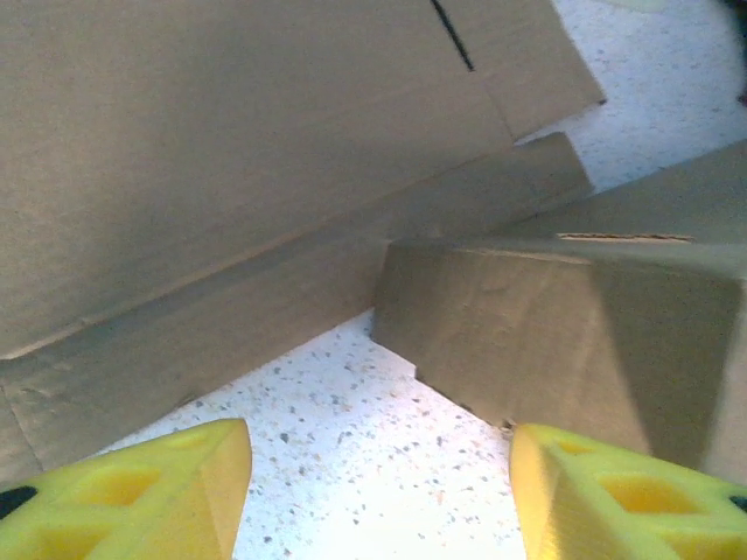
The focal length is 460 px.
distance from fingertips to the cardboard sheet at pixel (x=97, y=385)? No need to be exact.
The gap is 14 centimeters.
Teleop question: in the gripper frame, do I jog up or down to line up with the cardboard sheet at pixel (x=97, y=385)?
It's down in the gripper's frame.
